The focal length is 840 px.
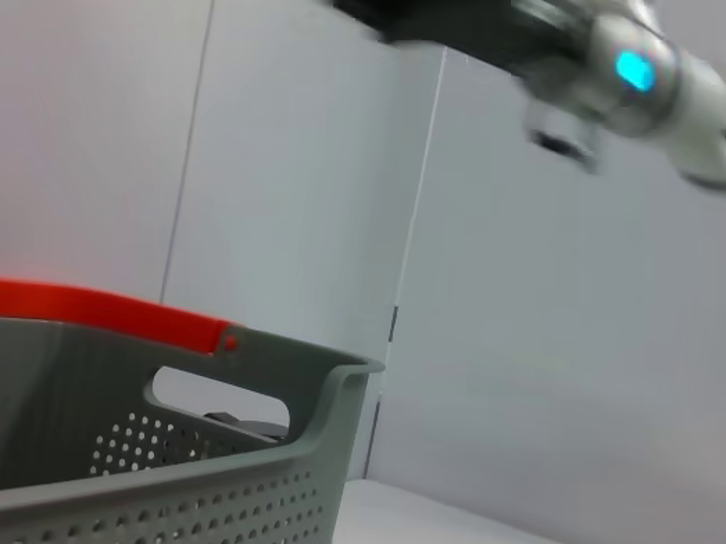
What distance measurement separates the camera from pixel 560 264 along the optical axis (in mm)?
923

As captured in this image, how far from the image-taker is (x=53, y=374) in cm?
55.5

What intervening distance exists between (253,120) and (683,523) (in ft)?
1.897

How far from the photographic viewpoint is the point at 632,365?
88.2cm

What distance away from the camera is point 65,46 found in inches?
21.63

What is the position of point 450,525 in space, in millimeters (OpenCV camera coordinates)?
(90, 261, 866)

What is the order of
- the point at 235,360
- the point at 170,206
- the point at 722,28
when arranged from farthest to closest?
the point at 722,28 → the point at 170,206 → the point at 235,360

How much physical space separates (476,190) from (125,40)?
48.4 cm

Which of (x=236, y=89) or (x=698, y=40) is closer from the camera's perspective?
(x=236, y=89)

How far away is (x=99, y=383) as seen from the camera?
556mm

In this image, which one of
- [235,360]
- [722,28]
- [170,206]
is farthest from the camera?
[722,28]

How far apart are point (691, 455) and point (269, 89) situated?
21.57 inches

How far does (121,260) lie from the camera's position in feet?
2.026

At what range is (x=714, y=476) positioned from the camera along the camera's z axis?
0.841 meters

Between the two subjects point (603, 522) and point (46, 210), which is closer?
point (46, 210)

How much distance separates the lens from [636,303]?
0.887 metres

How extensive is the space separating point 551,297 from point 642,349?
10.8cm

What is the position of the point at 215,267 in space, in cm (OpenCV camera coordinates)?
(-12.3, -0.4, 70.7)

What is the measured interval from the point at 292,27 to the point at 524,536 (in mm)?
554

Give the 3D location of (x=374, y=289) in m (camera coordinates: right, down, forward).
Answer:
(0.012, 0.020, 0.945)

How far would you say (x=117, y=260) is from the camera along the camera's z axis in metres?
0.614

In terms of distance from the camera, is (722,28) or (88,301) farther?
(722,28)

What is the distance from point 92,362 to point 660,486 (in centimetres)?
59.0
